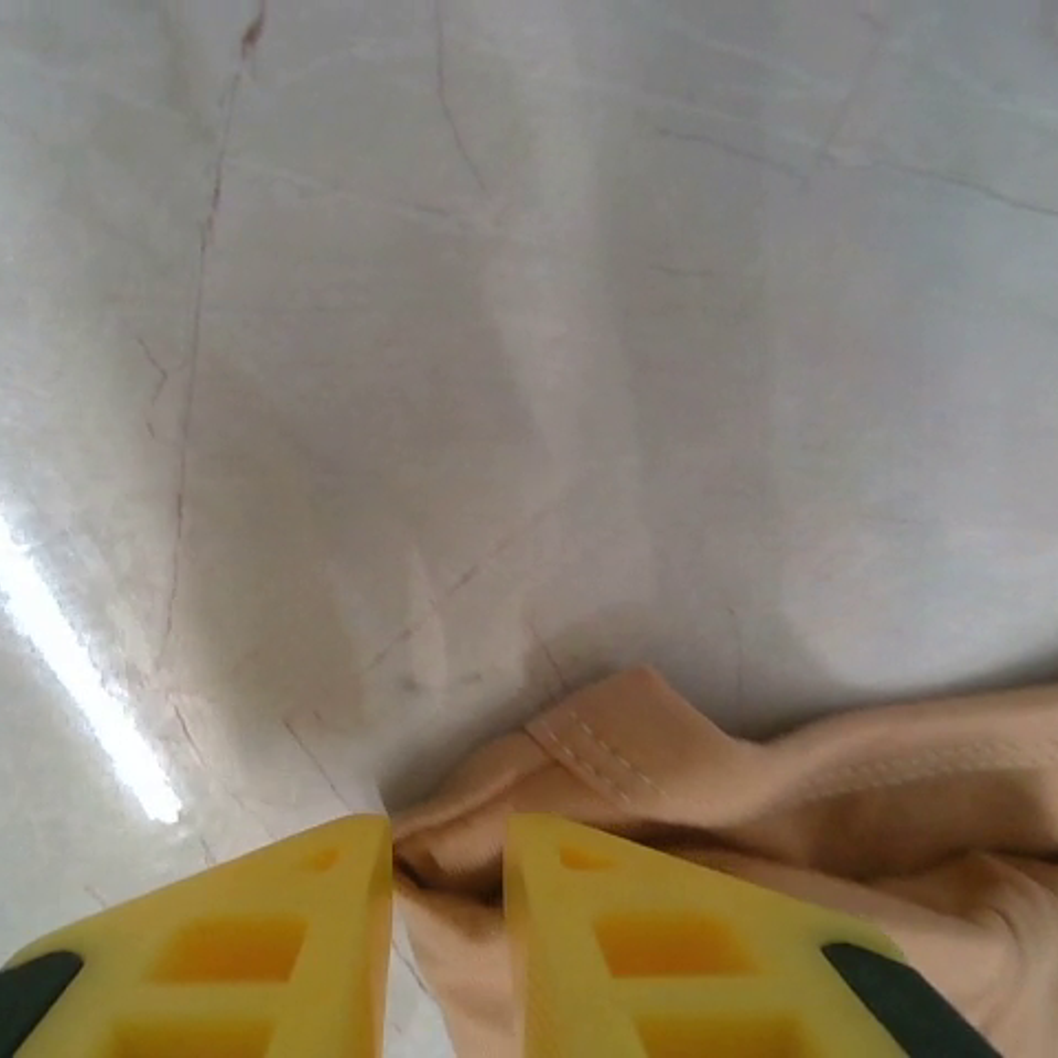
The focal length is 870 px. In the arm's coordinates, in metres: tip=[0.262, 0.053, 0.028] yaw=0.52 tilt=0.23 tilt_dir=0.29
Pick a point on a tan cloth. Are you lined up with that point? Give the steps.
Tan cloth: pixel (986, 825)
Spot straight below the gripper: (429, 796)
Gap right in the image: about 0.078 m
Gap up in the image: about -0.019 m
Image right, in the arm's axes = (cos(yaw), sin(yaw)) = (cos(0.52), sin(0.52)) = (0.868, 0.497)
Image up, in the arm's axes = (-sin(yaw), cos(yaw)) = (-0.497, 0.868)
Move = gap right * image right + gap up * image up = 0.078 * (0.868, 0.497) + (-0.019) * (-0.497, 0.868) = (0.077, 0.022) m
Target = tip + move = (0.262, 0.053) + (0.077, 0.022) = (0.339, 0.075) m
Distance to move = sqrt(0.077^2 + 0.022^2) = 0.080 m
Lined up (within 0.02 m)? 0.080 >= 0.02, so no
